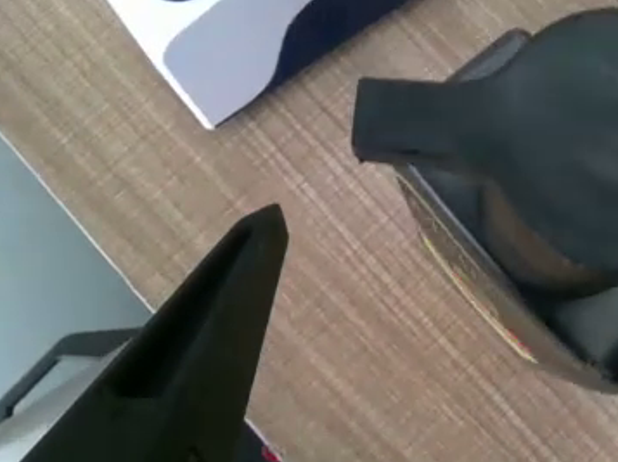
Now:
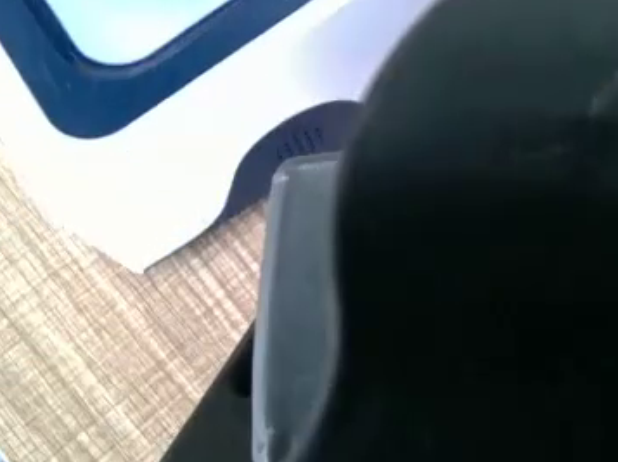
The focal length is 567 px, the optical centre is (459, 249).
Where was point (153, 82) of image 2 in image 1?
out of view
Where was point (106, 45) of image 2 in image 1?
out of view
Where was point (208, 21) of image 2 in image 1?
out of view
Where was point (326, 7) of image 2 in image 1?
out of view
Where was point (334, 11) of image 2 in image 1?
out of view
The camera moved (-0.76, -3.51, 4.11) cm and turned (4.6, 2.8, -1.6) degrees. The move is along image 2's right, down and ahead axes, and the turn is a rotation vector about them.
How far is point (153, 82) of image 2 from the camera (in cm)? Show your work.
Match in image 1: out of view, so can't triangulate
Depth by eye ≈ 11.6 cm
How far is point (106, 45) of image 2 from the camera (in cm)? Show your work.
Match in image 1: out of view, so can't triangulate
Depth by eye ≈ 11.8 cm
